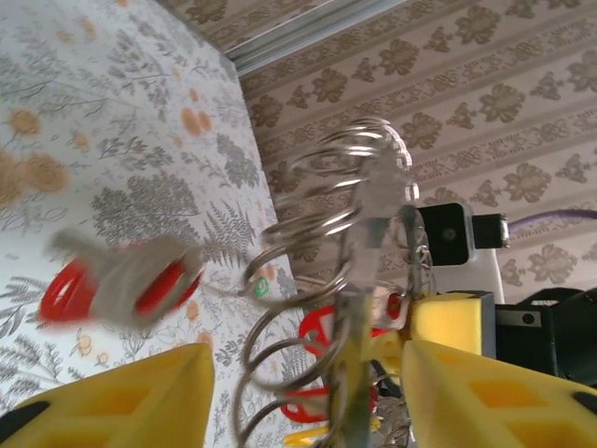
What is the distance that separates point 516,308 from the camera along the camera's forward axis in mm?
213

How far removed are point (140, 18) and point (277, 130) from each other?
336 mm

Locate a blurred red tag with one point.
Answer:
[121, 280]

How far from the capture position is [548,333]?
0.20m

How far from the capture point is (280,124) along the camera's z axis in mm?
735

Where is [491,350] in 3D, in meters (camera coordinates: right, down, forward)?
(0.093, 0.062, 0.177)

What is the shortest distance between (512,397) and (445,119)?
2.129 ft

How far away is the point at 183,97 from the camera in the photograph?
486 millimetres

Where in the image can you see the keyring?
(327,224)

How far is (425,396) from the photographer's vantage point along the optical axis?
0.07 metres

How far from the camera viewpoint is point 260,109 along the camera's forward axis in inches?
29.42

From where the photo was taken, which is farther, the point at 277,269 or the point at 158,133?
the point at 277,269

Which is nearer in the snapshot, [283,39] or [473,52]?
[473,52]

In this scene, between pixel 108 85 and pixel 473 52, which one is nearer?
pixel 108 85

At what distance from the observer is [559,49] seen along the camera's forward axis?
0.58m

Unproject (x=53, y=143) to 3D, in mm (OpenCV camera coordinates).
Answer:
(-194, -64, 282)

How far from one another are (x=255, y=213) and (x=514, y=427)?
554mm

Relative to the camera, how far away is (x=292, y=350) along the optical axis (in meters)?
0.58

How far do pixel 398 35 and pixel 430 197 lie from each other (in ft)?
0.99
